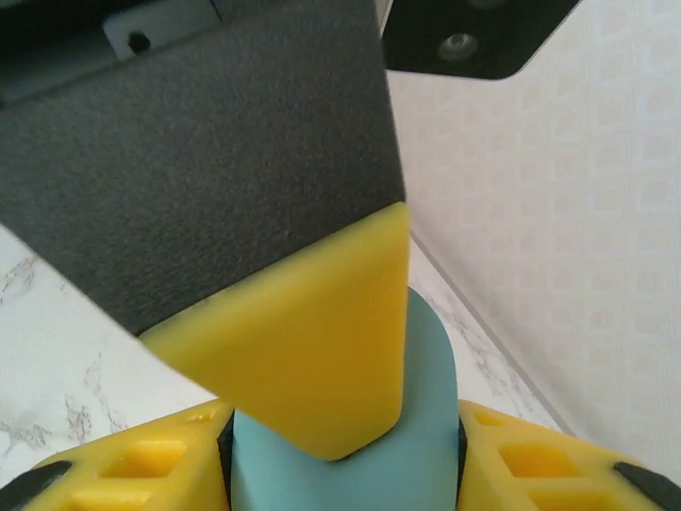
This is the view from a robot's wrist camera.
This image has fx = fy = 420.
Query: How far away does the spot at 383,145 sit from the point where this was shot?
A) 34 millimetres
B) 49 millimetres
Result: B)
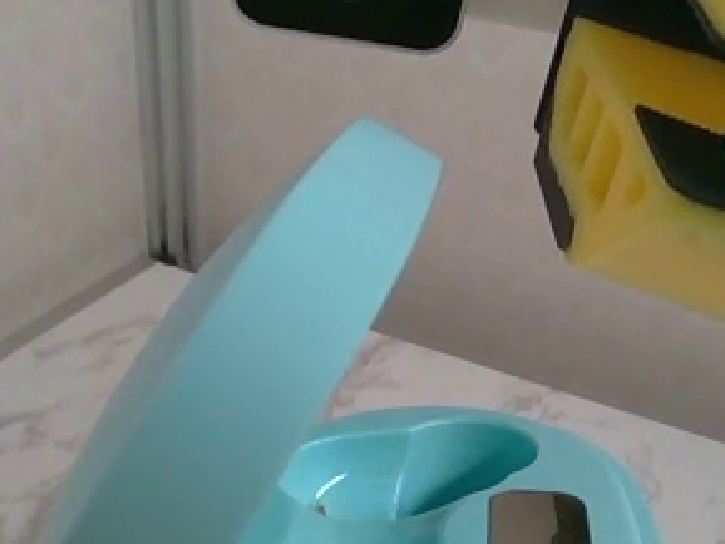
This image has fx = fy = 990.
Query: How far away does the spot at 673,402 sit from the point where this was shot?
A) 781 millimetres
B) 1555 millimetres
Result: A)
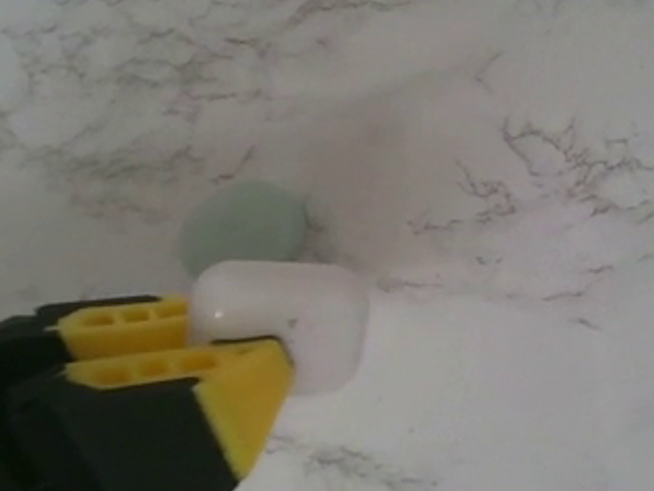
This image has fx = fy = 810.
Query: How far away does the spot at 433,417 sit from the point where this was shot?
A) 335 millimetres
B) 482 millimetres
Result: A)
